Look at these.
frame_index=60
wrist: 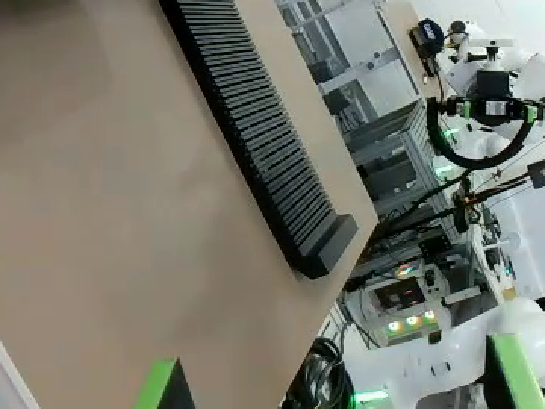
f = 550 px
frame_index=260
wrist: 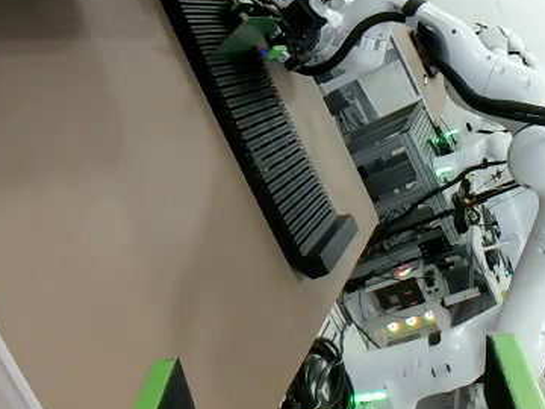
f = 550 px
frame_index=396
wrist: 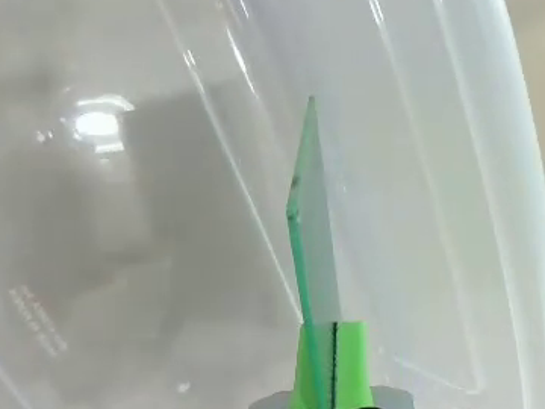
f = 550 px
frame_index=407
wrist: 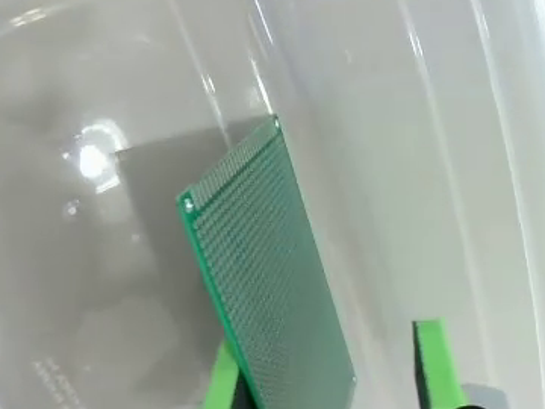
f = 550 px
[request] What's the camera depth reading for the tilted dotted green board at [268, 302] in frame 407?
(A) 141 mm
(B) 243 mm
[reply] A
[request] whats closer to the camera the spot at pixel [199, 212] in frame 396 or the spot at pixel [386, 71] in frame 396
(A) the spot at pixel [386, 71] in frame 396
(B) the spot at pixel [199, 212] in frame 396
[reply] A
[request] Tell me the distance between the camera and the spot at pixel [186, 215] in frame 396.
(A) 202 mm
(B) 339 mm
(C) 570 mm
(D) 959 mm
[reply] A
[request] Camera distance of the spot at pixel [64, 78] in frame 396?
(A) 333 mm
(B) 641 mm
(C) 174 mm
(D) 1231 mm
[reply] C
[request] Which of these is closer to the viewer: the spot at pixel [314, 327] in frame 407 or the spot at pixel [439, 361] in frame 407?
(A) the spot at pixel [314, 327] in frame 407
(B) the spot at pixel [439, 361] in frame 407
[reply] B
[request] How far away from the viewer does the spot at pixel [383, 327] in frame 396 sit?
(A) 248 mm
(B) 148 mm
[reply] A
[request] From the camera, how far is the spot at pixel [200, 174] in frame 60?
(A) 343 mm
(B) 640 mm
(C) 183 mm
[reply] B
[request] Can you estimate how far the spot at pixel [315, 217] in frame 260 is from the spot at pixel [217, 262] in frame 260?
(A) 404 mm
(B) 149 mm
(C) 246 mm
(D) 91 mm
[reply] C
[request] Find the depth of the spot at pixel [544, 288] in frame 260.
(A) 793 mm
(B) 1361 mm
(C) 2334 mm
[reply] A
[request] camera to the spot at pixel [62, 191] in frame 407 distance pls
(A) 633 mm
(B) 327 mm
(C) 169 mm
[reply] C
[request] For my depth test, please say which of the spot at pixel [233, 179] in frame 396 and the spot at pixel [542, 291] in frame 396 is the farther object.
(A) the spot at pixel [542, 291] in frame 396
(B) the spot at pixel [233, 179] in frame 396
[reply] B
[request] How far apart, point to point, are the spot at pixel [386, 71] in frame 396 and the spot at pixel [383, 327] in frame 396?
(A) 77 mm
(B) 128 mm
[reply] B
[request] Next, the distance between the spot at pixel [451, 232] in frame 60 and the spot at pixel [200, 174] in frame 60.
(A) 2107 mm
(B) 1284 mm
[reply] A
